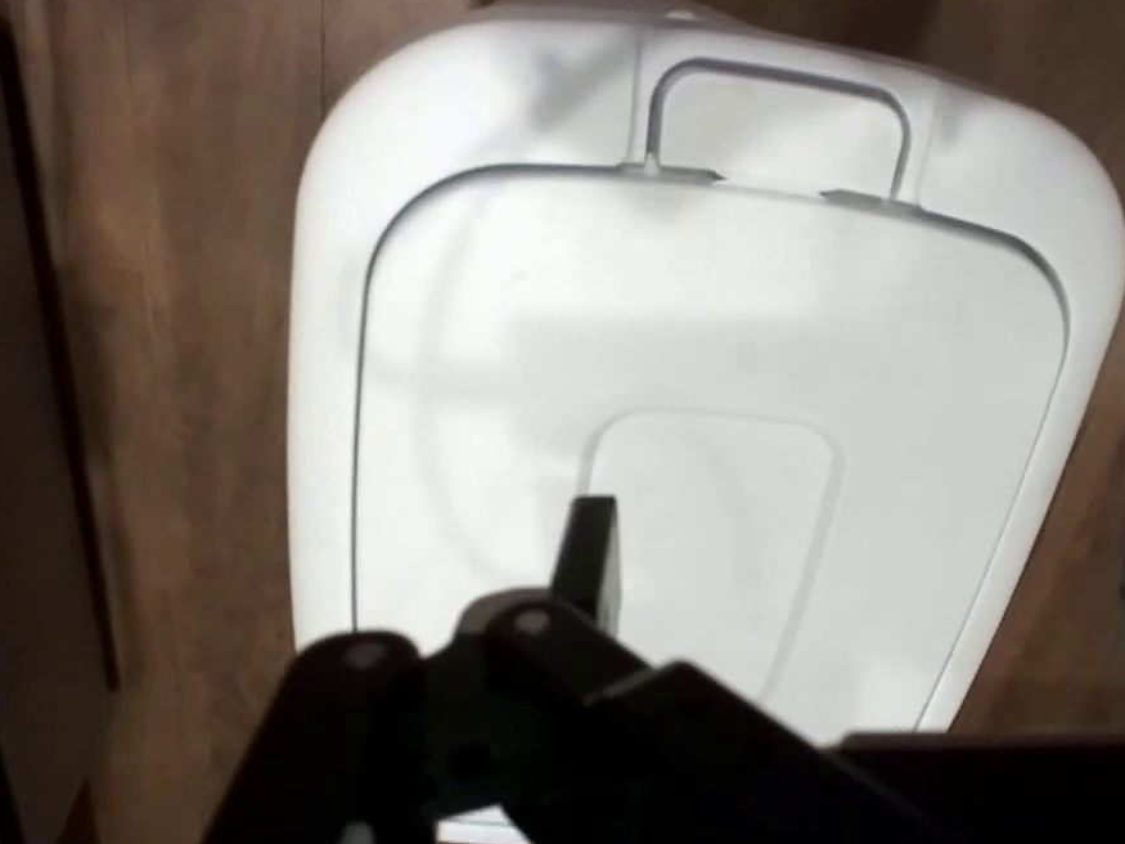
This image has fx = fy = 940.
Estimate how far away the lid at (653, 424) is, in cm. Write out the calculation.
Real size ≈ 26.7 cm
Edge pixels: (361, 357), (1010, 506)
Size in the image = √((1010 - 361)² + (506 - 357)²) = 666 px
Depth = focal length × real size / size in the image = 940 × 26.7 / 666 = 37.7 cm
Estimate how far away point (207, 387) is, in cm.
93.2
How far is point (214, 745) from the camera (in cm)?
116.7
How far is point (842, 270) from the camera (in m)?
0.332
